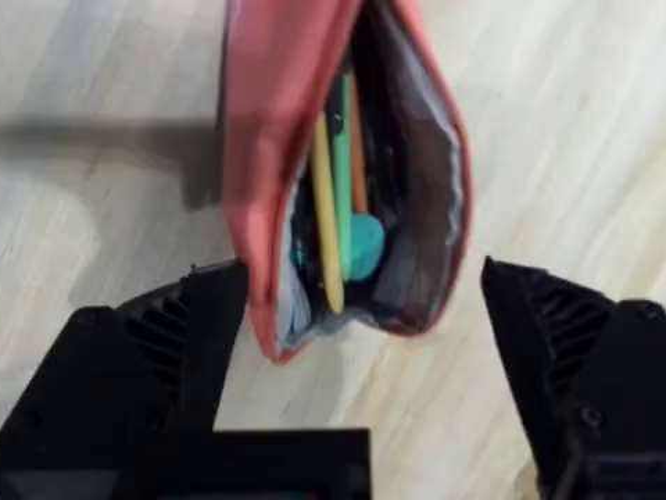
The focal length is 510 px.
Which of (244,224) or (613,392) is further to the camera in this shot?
(244,224)

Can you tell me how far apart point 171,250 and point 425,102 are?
0.17 metres

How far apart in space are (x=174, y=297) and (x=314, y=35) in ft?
0.40

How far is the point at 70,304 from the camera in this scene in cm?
28.6

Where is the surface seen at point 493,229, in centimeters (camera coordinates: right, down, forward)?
(11.7, -1.5, 36.4)

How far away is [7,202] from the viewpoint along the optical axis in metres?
0.26

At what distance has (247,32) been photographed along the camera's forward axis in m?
0.24

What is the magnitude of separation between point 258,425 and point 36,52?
25.1 cm

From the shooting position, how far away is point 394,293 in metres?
0.29

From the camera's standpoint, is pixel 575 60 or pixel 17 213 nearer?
pixel 17 213

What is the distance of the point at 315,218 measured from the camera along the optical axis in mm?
275

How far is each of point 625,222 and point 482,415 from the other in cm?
19.8

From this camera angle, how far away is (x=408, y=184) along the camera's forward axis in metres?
0.27

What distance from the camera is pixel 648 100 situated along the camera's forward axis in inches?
14.90

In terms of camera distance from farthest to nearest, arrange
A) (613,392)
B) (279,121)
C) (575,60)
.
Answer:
(575,60)
(279,121)
(613,392)

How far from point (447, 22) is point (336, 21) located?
0.438ft

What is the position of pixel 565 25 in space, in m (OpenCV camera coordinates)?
(0.159, -0.154, 0.336)

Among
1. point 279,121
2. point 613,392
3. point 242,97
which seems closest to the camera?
point 613,392

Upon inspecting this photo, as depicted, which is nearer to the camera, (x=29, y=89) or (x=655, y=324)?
(x=655, y=324)

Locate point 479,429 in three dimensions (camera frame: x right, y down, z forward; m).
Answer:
(0.121, 0.148, 0.414)

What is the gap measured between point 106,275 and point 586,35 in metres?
0.35

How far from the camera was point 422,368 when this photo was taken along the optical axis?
1.238ft

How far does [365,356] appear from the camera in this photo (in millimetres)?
357
